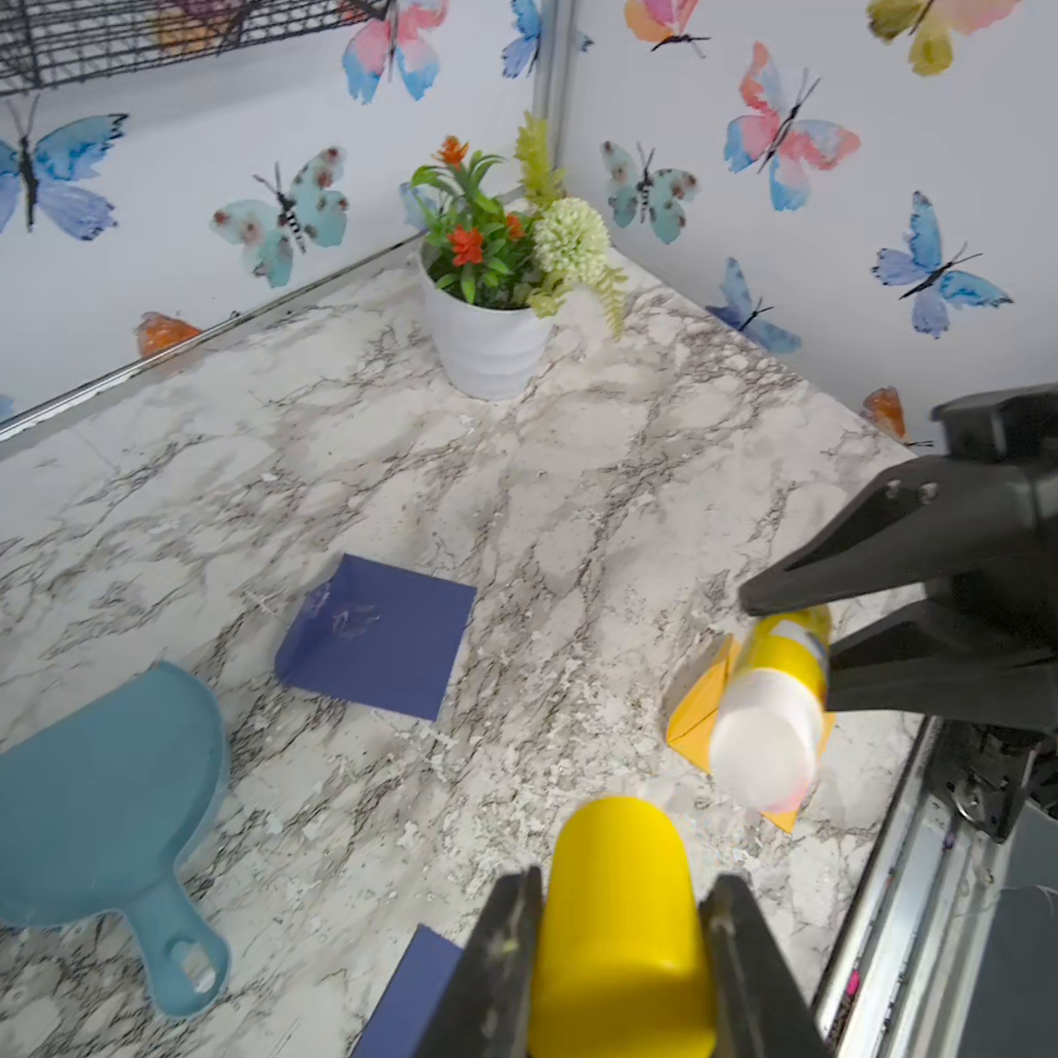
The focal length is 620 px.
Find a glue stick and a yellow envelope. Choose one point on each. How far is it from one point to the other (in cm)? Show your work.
Glue stick: at (767, 732), depth ≈ 14.0 cm
Yellow envelope: at (693, 716), depth ≈ 49.4 cm
Difference across the image ≈ 9.3 cm
Depth difference = 49.4 - 14.0 = 35.4 cm
Distance = √(difference across the image² + depth difference²) = √(9.3² + 35.4²) = 36.6 cm
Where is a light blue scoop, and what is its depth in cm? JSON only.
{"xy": [74, 824], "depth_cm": 37.3}
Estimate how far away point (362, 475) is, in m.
0.547
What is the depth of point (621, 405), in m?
0.659
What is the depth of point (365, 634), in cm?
47.3
